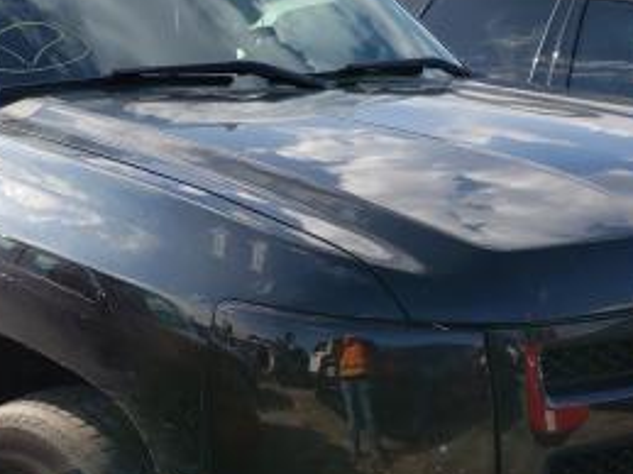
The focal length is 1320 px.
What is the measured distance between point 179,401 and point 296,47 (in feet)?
5.30

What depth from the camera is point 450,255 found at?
2.07m

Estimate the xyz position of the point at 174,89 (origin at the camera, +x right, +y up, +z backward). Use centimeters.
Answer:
(-33, 35, -311)

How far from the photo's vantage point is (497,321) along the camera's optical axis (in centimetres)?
203

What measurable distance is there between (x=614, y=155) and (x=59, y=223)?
1.10 meters

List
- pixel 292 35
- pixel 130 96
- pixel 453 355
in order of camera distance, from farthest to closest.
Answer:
pixel 292 35, pixel 130 96, pixel 453 355

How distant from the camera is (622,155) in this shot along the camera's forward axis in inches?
105

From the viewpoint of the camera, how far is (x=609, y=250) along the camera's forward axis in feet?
7.09

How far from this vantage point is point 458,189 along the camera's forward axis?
2.34m

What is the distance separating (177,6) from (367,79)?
0.54 metres

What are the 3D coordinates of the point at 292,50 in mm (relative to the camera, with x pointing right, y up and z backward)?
(-67, 496, -3549)

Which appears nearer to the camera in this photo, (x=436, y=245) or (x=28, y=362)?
(x=436, y=245)

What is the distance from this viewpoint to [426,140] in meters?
2.69

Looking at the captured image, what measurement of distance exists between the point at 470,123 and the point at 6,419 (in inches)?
46.2

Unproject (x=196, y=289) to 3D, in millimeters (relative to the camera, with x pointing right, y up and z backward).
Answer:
(-197, -87, -2164)

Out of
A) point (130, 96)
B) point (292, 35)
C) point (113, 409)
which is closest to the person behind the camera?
point (113, 409)

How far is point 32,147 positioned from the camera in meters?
2.66

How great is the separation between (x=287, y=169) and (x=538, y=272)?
1.79 feet

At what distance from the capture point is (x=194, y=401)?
2144 mm

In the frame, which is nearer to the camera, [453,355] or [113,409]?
[453,355]

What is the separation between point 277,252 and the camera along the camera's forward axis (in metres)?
2.12

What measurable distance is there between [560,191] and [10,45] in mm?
1402
